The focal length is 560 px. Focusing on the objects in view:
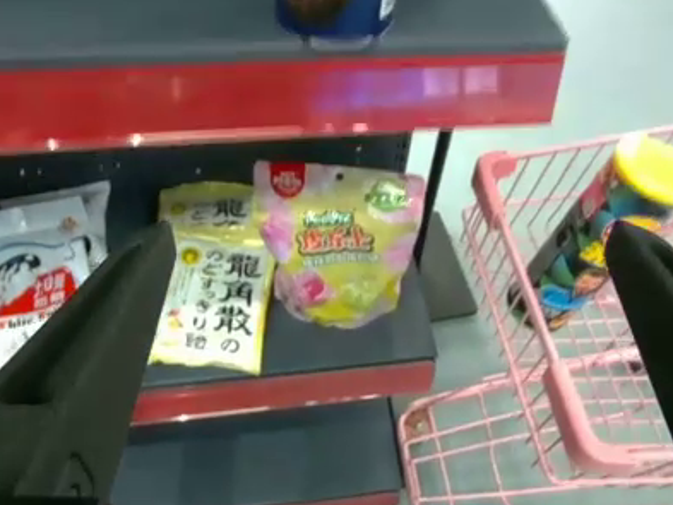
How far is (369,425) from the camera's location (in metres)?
1.009

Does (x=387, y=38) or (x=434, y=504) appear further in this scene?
(x=434, y=504)

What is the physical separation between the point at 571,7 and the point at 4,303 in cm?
232.7

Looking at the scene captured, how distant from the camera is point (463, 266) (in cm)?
144.5

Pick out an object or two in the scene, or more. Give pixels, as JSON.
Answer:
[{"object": "yellow-lidded can", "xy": [600, 240]}]

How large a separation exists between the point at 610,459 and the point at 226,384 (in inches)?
15.76

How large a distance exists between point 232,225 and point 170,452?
0.480 m

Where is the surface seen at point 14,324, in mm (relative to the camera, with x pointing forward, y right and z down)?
(625, -359, 81)

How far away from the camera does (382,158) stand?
784mm

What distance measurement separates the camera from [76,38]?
0.293m

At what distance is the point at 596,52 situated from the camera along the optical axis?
2.099 meters

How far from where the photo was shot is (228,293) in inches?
26.21

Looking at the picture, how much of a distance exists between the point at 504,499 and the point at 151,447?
0.614m

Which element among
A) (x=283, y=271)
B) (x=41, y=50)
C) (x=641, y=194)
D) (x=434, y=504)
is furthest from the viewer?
(x=434, y=504)

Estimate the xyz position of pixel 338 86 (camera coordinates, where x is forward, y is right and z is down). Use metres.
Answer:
(0.304, 0.001, -0.089)

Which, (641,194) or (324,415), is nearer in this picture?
(641,194)

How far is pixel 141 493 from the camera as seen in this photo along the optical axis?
93.5cm

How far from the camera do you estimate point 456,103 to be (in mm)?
318
